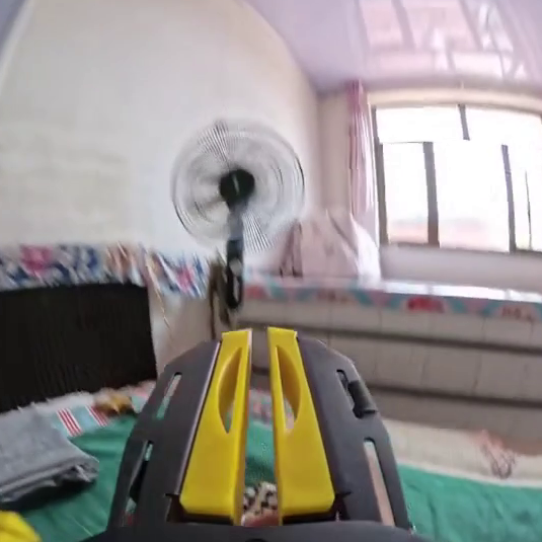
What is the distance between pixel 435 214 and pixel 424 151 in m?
0.90

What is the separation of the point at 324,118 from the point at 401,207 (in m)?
1.71

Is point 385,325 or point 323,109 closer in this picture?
point 385,325

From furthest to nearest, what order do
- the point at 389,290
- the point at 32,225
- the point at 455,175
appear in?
the point at 455,175, the point at 389,290, the point at 32,225

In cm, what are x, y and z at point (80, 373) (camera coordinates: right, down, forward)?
(-83.3, 40.2, 99.3)

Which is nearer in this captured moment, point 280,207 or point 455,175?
point 280,207

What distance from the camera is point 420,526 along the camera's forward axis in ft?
1.20

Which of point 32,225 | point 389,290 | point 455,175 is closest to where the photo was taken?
point 32,225

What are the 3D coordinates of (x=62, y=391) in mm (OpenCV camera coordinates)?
(-883, 456, 903)

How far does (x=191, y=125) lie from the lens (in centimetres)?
191.5

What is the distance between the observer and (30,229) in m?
0.99

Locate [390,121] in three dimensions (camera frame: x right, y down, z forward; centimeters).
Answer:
(171.6, -226.0, 374.9)

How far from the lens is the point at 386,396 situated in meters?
1.42

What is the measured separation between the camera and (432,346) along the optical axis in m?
1.33

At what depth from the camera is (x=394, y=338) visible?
1.44 m

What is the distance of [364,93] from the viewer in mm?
3700

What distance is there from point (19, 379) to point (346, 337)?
5.374 feet

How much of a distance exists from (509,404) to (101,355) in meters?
2.08

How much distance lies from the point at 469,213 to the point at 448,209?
288mm

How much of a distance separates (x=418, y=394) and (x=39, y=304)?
188.6 cm

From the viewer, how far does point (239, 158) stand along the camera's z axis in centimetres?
126.9

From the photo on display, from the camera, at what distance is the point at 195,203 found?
133.1 centimetres

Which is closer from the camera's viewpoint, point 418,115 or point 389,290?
point 389,290
